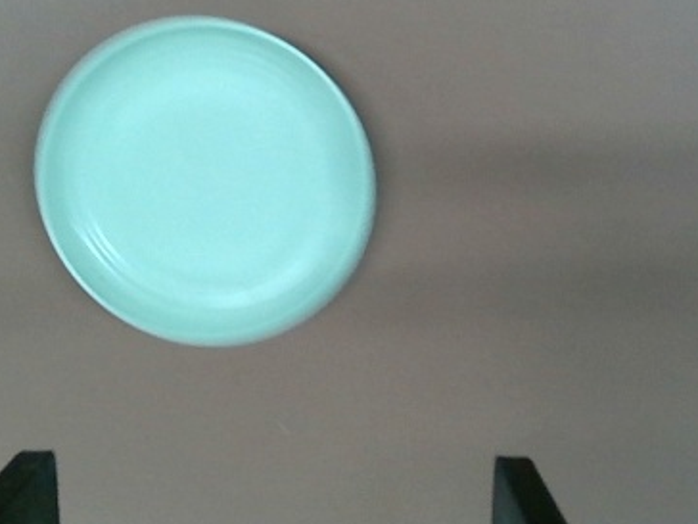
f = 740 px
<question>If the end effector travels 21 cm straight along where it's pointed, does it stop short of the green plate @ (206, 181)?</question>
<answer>yes</answer>
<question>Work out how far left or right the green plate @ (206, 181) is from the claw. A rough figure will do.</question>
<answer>left by 6 cm</answer>
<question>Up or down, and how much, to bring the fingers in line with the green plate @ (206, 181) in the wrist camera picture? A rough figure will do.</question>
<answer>up by 4 cm</answer>
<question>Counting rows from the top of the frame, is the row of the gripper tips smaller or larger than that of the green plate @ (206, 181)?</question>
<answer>larger</answer>
